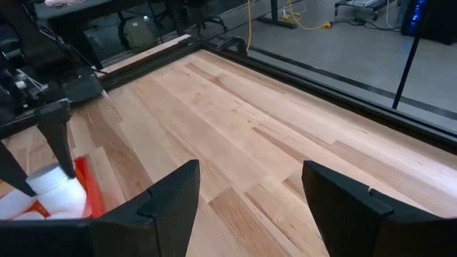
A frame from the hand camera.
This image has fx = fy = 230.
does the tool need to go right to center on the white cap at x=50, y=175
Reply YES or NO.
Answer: NO.
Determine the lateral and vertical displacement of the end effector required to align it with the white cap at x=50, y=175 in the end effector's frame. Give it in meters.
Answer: 0.206 m to the left, 0.077 m down.
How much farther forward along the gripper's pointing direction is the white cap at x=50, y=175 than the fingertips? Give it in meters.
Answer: About 0.115 m.
